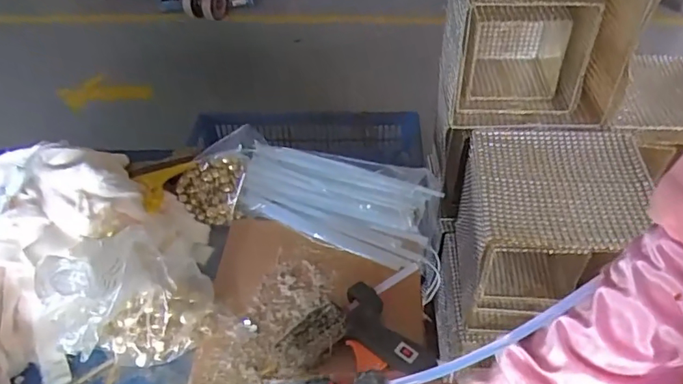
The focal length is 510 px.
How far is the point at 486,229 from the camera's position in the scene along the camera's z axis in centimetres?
77.3

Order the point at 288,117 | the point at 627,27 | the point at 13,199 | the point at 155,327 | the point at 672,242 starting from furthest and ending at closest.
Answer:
the point at 288,117 > the point at 627,27 > the point at 13,199 > the point at 155,327 > the point at 672,242

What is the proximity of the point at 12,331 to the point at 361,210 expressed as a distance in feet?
1.778

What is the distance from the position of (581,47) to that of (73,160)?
90.3 cm

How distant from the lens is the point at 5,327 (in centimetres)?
70.5

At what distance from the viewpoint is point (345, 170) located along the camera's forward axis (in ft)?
3.076

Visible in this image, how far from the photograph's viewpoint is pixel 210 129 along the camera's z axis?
176.3 cm

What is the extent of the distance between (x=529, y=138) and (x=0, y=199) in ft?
2.873

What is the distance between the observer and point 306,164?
96.6 cm

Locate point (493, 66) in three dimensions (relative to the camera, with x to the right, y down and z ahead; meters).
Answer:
(0.361, -0.298, 1.209)

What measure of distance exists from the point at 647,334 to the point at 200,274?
1.864ft

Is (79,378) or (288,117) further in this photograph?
(288,117)

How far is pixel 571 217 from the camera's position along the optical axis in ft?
2.534

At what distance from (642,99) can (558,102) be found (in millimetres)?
177

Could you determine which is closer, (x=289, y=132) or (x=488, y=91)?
(x=488, y=91)

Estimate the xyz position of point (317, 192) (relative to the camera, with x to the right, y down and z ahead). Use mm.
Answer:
(-43, 0, 919)

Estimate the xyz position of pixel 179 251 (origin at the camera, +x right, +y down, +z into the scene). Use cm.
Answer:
(-25.3, 9.2, 79.1)

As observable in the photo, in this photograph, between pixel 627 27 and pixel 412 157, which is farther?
pixel 412 157

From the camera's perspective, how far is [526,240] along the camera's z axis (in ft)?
2.447

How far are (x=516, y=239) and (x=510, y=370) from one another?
1.296 feet

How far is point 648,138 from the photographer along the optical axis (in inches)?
38.89

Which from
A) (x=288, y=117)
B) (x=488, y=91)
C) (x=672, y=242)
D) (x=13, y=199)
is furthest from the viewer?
(x=288, y=117)

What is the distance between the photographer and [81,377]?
704 millimetres
